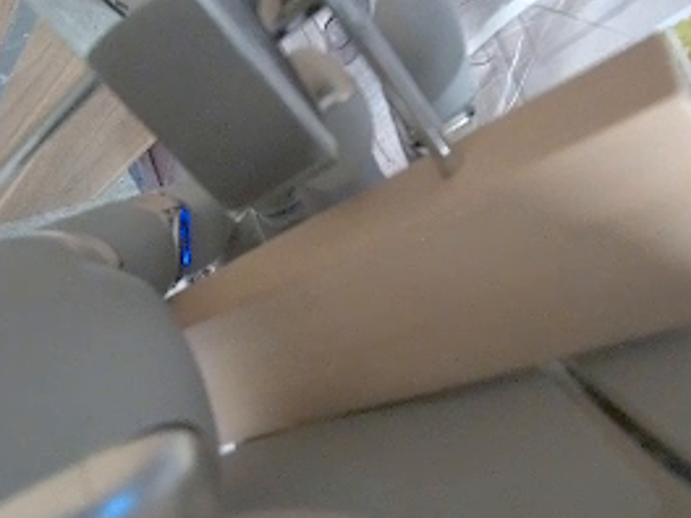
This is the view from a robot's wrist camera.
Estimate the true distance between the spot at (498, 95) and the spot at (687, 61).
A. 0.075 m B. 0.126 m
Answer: B
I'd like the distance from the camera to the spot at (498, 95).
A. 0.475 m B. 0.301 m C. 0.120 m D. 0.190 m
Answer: A
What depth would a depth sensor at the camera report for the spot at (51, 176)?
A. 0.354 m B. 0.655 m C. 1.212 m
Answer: B
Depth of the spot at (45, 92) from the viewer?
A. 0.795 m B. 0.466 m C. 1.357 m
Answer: B
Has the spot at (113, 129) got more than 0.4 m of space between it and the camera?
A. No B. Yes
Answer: B
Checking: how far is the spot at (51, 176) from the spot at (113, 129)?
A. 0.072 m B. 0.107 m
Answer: B
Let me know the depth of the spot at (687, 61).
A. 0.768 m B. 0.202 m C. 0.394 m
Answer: C
